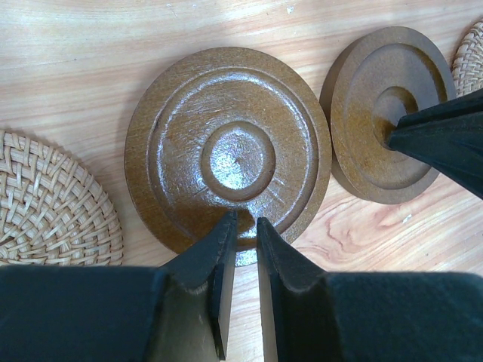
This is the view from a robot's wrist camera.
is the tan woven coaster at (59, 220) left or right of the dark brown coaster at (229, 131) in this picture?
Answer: left
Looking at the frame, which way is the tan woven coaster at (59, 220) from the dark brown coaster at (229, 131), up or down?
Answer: down
